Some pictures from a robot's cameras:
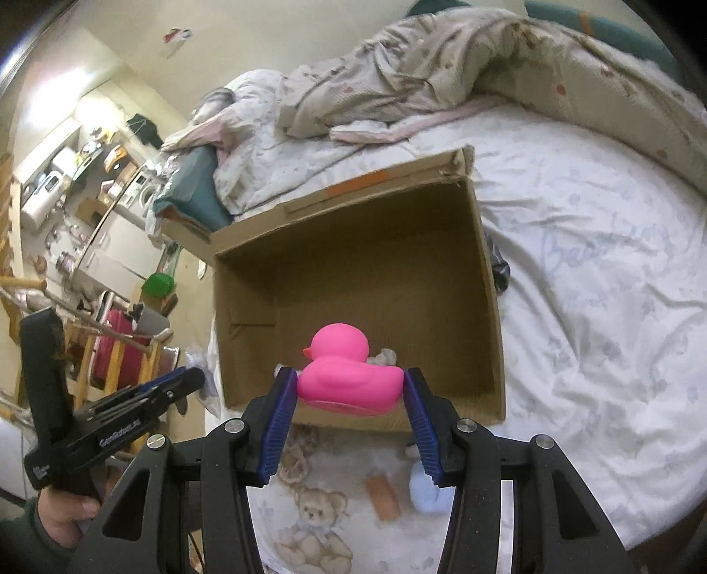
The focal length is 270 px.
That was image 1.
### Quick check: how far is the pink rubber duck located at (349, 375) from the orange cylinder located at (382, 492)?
0.218 m

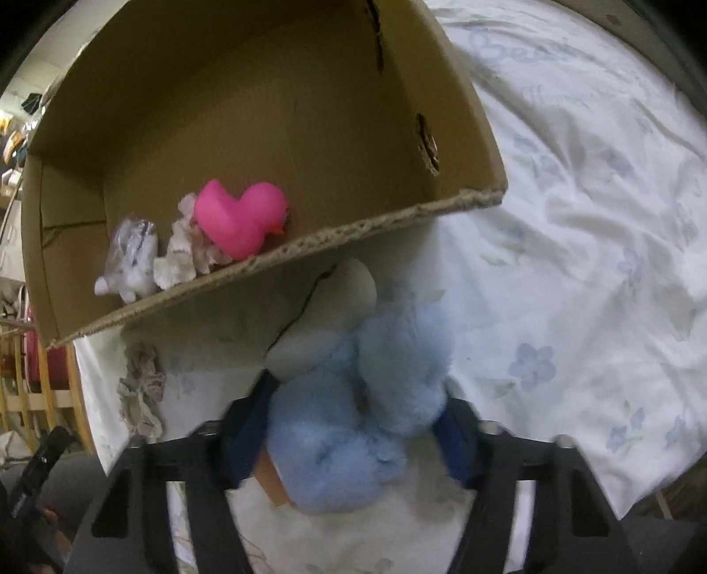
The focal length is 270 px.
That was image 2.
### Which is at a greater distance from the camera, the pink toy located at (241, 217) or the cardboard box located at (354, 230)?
The pink toy

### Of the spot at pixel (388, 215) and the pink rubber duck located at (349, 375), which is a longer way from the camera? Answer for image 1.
The spot at pixel (388, 215)

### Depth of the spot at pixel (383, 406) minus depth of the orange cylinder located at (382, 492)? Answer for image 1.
-0.131 m

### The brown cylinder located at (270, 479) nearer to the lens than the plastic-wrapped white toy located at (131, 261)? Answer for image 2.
Yep

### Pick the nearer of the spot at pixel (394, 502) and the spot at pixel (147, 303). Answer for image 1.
The spot at pixel (394, 502)

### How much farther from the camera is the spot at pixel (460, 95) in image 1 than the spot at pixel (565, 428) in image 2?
0.337 m

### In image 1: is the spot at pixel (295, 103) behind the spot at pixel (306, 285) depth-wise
Yep

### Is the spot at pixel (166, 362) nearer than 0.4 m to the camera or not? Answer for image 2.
Yep

